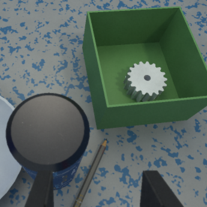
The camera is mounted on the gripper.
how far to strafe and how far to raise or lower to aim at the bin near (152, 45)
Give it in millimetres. 106 right / 63 up
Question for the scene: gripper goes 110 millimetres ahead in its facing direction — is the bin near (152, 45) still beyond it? Yes
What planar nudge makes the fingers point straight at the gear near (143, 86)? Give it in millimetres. 74 right / 14 up
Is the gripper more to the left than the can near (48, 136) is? No
